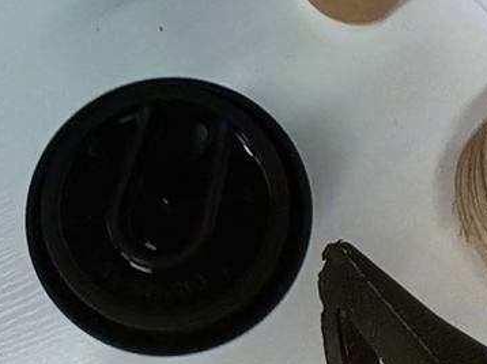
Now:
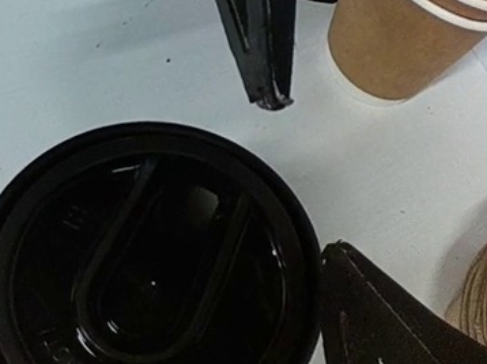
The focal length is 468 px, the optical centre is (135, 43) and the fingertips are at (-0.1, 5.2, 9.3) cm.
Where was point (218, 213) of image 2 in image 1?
[209, 139]
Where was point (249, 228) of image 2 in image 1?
[233, 145]
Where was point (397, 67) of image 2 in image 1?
out of view
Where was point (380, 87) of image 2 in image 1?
[352, 15]
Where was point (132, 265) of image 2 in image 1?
[148, 190]
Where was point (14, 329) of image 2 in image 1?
[69, 258]
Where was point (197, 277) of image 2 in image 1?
[201, 188]
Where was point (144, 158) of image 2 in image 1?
[142, 106]
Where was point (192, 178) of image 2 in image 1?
[185, 115]
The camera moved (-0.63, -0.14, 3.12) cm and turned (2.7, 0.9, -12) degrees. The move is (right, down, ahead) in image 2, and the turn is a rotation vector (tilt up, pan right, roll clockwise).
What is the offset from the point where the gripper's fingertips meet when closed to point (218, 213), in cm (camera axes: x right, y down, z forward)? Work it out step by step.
Match in image 1: (209, 139)
Lens distortion: large, but it has little effect on this depth
Corrected for the turn = (209, 139) rotated by (-2.7, -0.9, 12) degrees = (178, 175)
Parallax in x = 178 - 218 = -40 px
Pixels from centre = 178 - 135 = 43 px
Depth = (focal length * move right - pixels from centre * move ahead) / parallax = (468 * (-0.63) - 43 * 3.12) / (-40) = (-294.84 - 134.16) / (-40) = -429 / (-40) = 10.7 cm
Right of the camera ~ 2.0 cm
Down from the camera ~ 4.1 cm
Offset = (right, down, depth) - fingertips = (2.0, 4.1, 10.7) - (-0.1, 5.2, 9.3) = (2.1, -1.1, 1.4) cm
Would the fingertips close on that exact spot? no
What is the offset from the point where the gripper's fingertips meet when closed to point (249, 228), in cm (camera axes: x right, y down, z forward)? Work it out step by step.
Match in image 1: (233, 145)
Lens distortion: too large to triangulate
Depth ~ 9.9 cm
Right of the camera ~ 2.6 cm
Down from the camera ~ 4.2 cm
Offset = (right, down, depth) - fingertips = (2.6, 4.2, 9.9) - (-0.1, 5.2, 9.3) = (2.7, -1.0, 0.6) cm
Would the fingertips close on that exact spot? maybe
